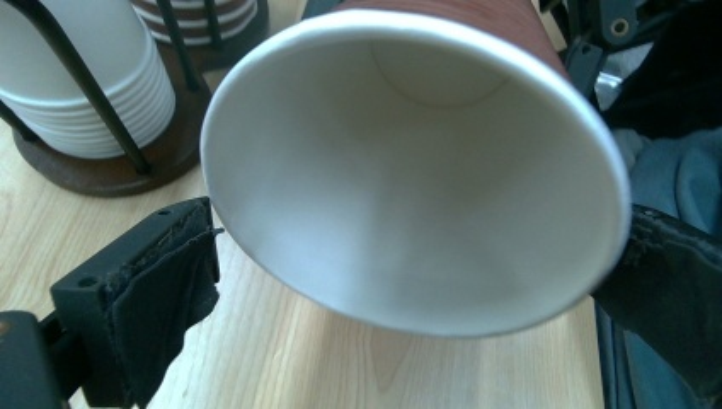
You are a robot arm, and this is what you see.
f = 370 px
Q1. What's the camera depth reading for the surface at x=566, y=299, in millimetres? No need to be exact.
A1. ~71 mm.

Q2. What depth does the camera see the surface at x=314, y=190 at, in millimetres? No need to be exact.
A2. ~93 mm.

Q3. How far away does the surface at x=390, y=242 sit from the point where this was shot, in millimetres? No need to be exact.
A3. ~99 mm.

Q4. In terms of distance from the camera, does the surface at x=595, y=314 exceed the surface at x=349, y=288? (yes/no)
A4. Yes.

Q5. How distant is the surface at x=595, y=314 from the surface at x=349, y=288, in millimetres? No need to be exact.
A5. ~206 mm.

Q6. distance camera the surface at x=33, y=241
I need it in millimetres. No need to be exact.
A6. ~193 mm.

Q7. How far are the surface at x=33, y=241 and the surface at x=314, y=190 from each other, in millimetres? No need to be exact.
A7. ~191 mm.

